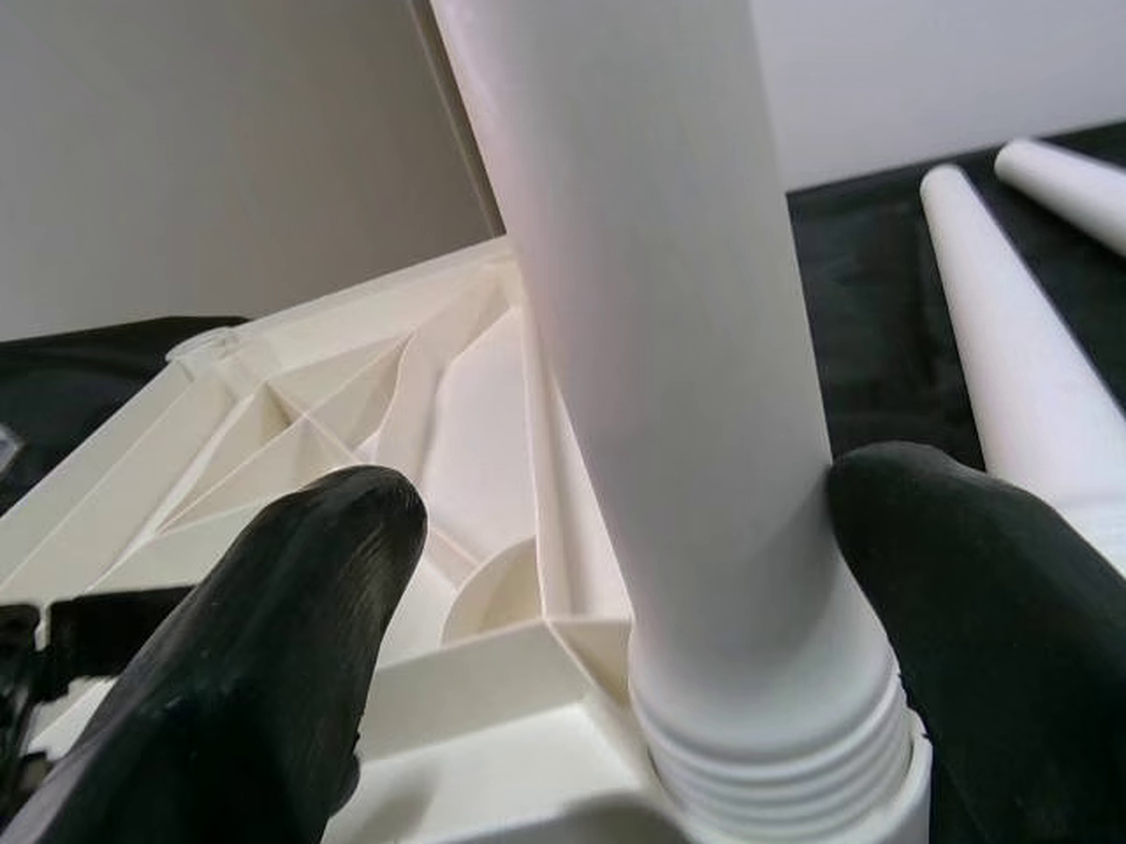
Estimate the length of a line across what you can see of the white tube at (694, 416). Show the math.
Actual size ≈ 3.2 cm
Edge pixels: (580, 444), (817, 387)
Size in pixels = sqrt((817 - 580)^2 + (444 - 387)^2) = 244 px
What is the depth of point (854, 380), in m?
0.314
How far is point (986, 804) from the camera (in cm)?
6.9
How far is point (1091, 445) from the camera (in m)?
0.187
